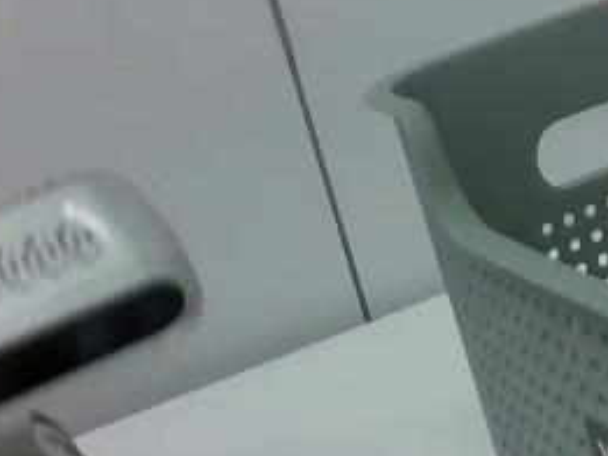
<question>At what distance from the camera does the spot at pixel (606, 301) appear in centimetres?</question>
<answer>33.7</answer>
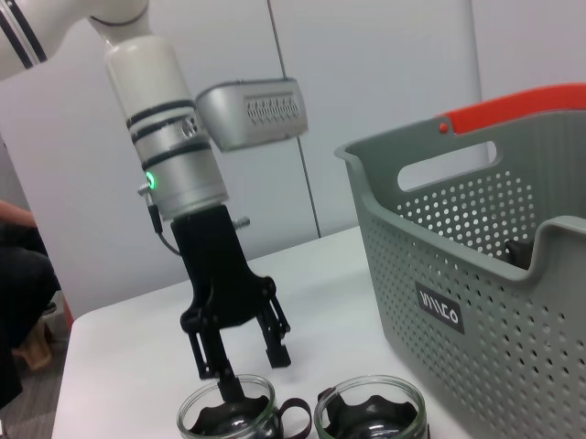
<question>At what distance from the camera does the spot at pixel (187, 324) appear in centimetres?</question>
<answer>45.0</answer>
